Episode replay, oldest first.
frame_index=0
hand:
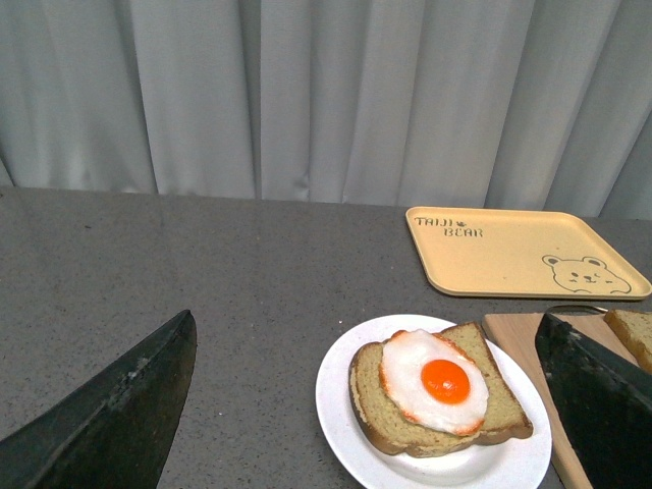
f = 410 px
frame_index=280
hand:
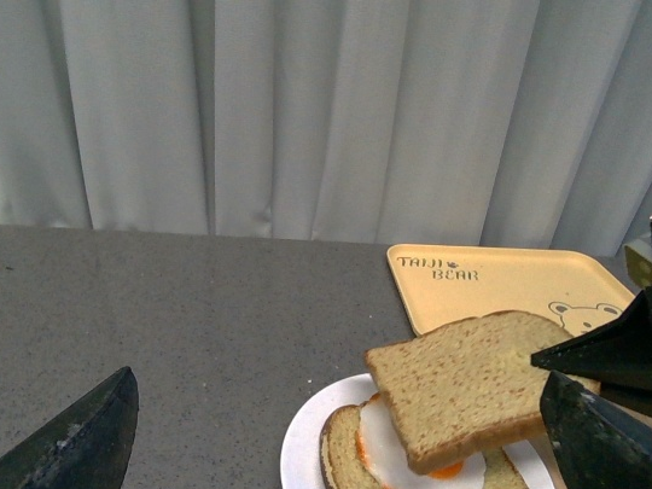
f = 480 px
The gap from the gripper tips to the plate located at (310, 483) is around 0.274 m.
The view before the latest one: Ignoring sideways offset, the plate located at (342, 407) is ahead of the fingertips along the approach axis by 0.160 m.
